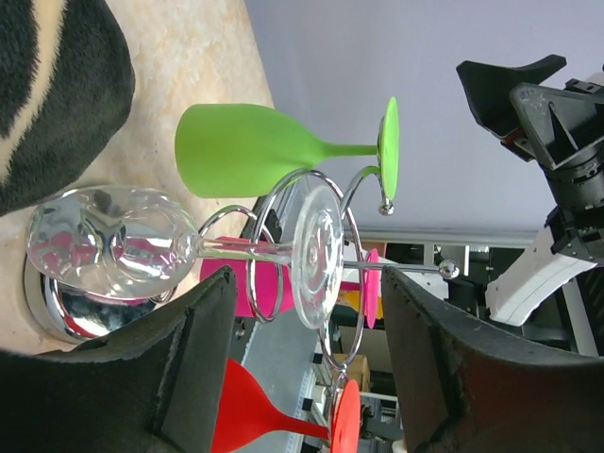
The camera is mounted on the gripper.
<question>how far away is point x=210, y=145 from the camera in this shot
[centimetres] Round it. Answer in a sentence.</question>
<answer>The depth of point x=210, y=145 is 28 cm.</answer>
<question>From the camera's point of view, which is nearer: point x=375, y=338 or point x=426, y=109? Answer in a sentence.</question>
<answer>Of the two, point x=375, y=338 and point x=426, y=109, the one nearest the camera is point x=426, y=109.</answer>
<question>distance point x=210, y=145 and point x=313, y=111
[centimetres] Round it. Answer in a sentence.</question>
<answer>A straight line from point x=210, y=145 to point x=313, y=111 would be 52 cm long.</answer>
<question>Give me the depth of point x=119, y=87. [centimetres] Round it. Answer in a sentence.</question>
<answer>The picture puts point x=119, y=87 at a depth of 18 cm.</answer>
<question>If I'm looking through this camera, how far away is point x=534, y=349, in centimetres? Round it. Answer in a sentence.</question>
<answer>Point x=534, y=349 appears at a camera distance of 7 cm.</answer>
